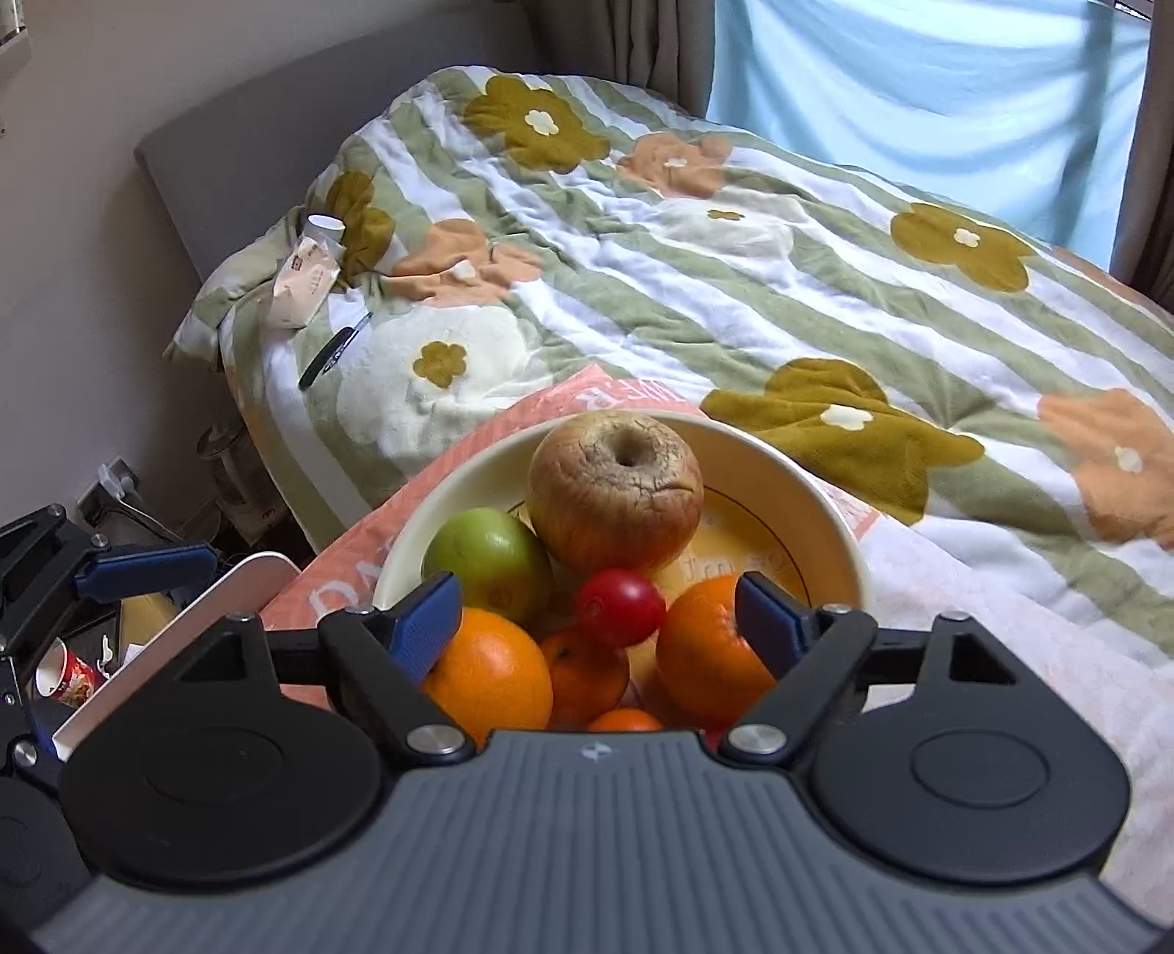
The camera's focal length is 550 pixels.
### how wide the small red fruit at pixel (x=621, y=606) is? Answer in a sentence.
The physical width of the small red fruit at pixel (x=621, y=606) comes out to 2.9 centimeters.

### In the actual world, the green apple at pixel (x=489, y=562) is how far from the wrinkled brownish apple at pixel (x=615, y=491)? Answer in a sentence.
Measured point to point, the green apple at pixel (x=489, y=562) and the wrinkled brownish apple at pixel (x=615, y=491) are 5.4 centimeters apart.

### In three-dimensional space, how far apart are the crumpled packet at pixel (x=305, y=283) and the small red fruit at pixel (x=621, y=606)? Answer in a sentence.
A straight line from the crumpled packet at pixel (x=305, y=283) to the small red fruit at pixel (x=621, y=606) would be 81.5 centimeters long.

### For my depth test, please say which of the crumpled packet at pixel (x=305, y=283) and the green apple at pixel (x=489, y=562) is the farther object. Answer in a sentence.
Of the crumpled packet at pixel (x=305, y=283) and the green apple at pixel (x=489, y=562), the camera is farther from the crumpled packet.

### which one is more distant the large orange at pixel (x=492, y=679) or the cream bowl at pixel (x=830, y=507)
Answer in a sentence.
Given the large orange at pixel (x=492, y=679) and the cream bowl at pixel (x=830, y=507), the farther one from the lens is the cream bowl.

